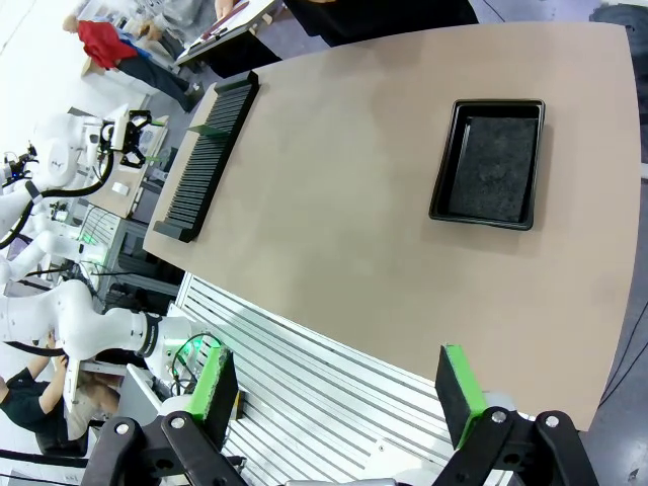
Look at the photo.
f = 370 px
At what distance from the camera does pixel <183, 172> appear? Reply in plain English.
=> Pixel <183, 172> lies at roughly 0.973 metres from the camera.
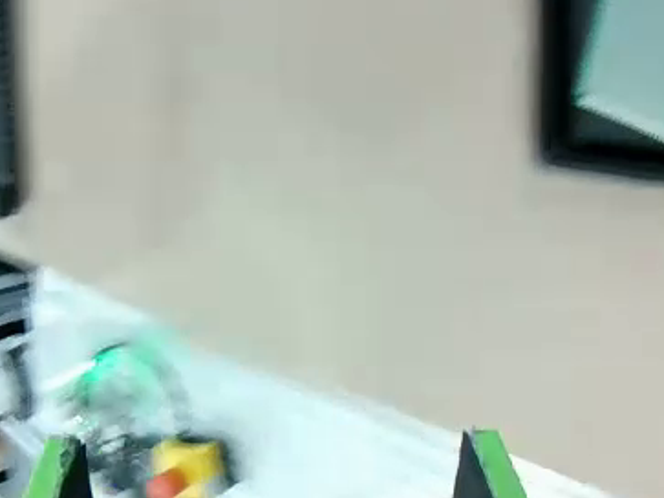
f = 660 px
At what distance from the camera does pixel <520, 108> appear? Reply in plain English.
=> Pixel <520, 108> lies at roughly 0.370 metres from the camera.
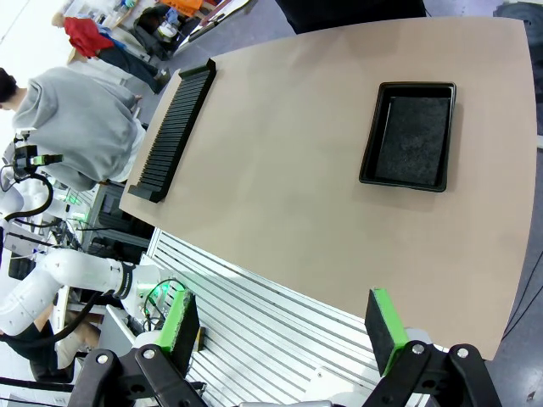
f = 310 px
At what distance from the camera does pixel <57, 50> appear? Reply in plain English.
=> Pixel <57, 50> lies at roughly 3.246 metres from the camera.
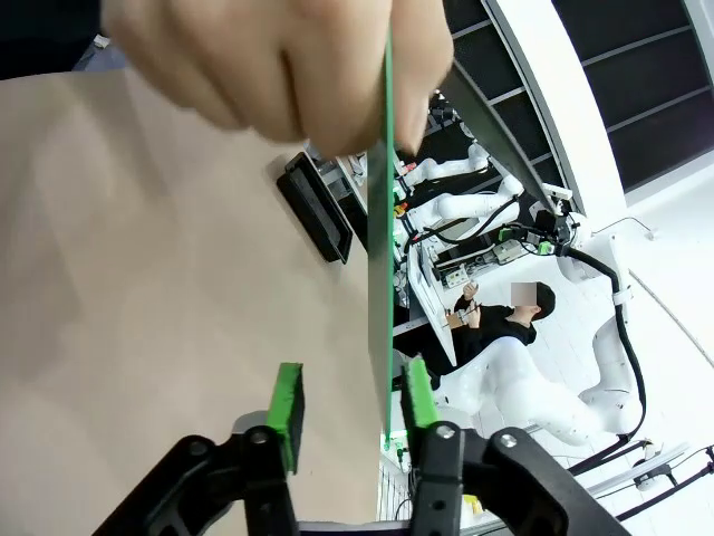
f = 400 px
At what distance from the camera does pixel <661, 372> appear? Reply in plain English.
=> Pixel <661, 372> lies at roughly 2.681 metres from the camera.
